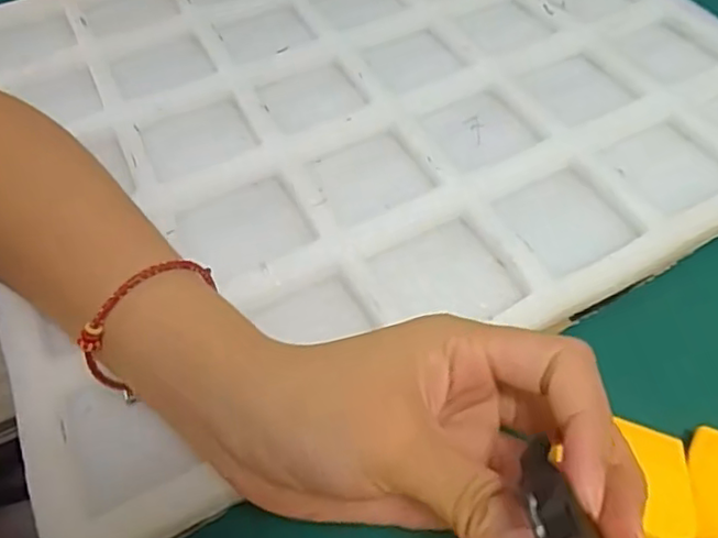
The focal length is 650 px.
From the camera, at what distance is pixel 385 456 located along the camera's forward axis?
194 mm

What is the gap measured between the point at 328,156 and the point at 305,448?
7.17 inches

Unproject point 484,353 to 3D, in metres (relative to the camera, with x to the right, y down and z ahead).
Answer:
(0.038, 0.024, 0.211)

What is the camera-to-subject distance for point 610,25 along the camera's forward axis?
403 millimetres

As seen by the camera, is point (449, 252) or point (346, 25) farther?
point (346, 25)

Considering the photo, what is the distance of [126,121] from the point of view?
346mm

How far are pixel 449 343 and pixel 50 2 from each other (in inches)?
14.34

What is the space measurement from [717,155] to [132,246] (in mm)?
295

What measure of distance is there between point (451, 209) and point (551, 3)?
181 mm

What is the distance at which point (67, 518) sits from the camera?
24.0 centimetres

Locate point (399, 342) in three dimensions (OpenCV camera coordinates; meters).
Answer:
(0.013, 0.022, 0.218)

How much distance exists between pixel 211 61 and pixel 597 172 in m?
0.227

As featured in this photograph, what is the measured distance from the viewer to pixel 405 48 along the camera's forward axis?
398 millimetres

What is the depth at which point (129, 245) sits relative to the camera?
10.66 inches

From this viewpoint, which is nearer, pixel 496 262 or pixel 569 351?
pixel 569 351

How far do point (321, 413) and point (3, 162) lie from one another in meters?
0.176

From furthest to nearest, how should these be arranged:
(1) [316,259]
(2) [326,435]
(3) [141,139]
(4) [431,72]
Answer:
(4) [431,72]
(3) [141,139]
(1) [316,259]
(2) [326,435]

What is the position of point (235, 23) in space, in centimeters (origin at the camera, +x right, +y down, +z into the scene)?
(-8.2, -16.3, 40.8)

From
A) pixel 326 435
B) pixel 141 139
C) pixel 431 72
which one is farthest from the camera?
pixel 431 72

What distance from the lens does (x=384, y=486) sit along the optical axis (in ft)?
0.658

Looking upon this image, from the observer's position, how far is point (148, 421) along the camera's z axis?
0.270 meters

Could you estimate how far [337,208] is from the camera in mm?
319

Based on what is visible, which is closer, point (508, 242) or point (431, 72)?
point (508, 242)
